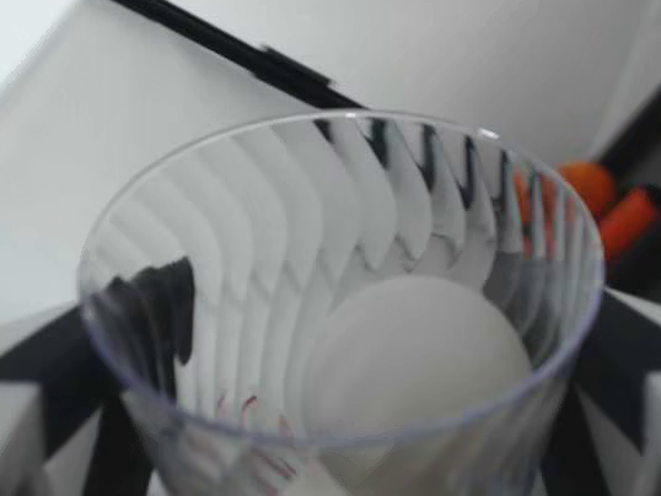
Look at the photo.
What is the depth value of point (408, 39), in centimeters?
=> 85.0
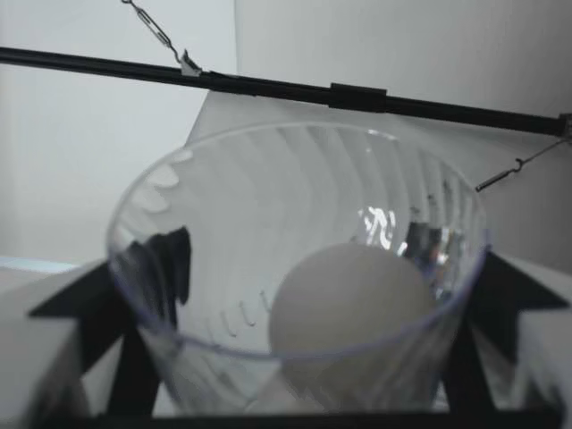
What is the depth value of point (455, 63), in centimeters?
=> 83.8
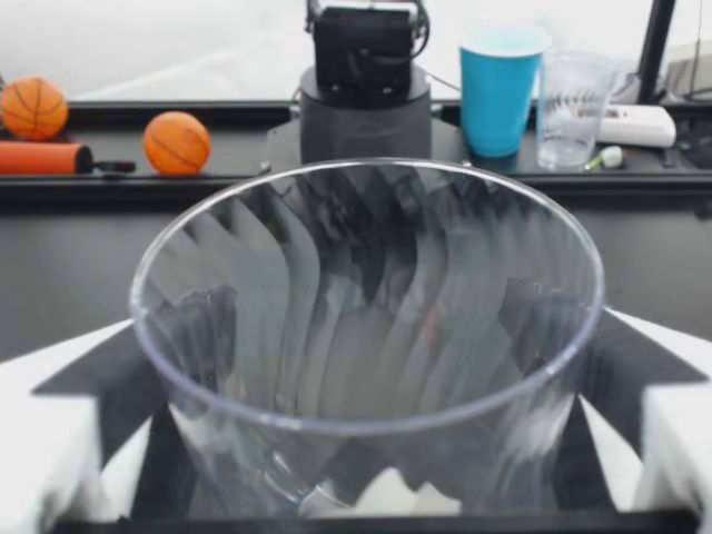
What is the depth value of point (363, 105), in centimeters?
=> 59.5
